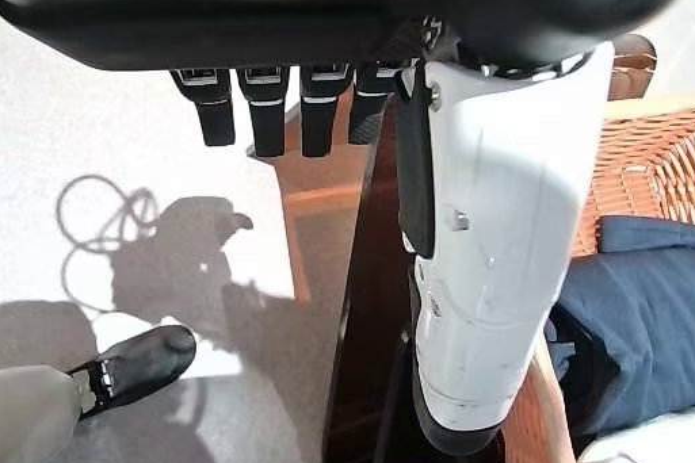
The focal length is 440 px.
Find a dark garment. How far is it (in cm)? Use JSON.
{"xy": [638, 297], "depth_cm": 22.8}
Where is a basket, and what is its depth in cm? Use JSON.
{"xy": [653, 167], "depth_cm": 32.4}
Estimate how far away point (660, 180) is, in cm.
32.3
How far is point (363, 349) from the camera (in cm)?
39.3
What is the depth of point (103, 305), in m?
0.51
